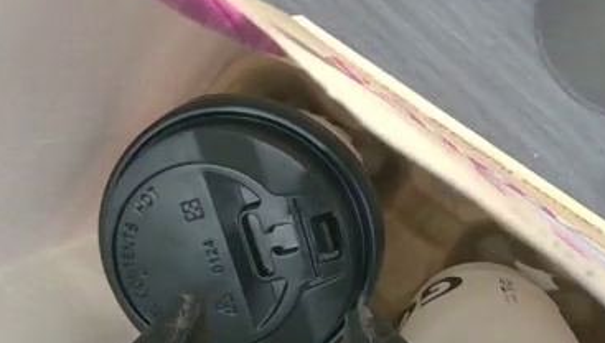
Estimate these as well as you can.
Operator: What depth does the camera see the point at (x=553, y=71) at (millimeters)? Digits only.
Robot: 421
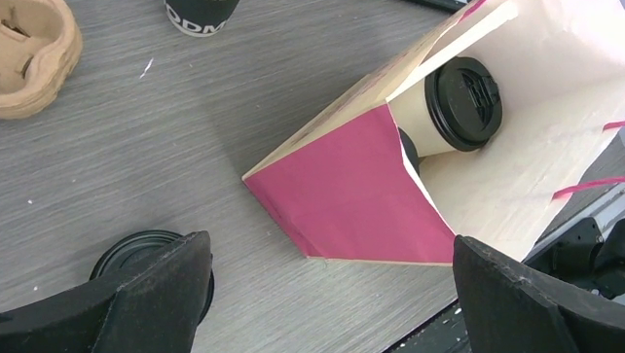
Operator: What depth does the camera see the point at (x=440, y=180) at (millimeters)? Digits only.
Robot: 382
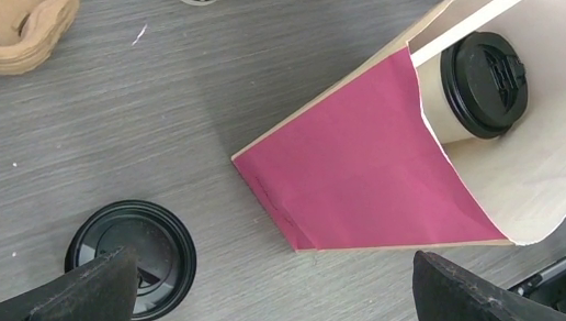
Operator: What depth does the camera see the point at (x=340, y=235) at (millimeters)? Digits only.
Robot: 355
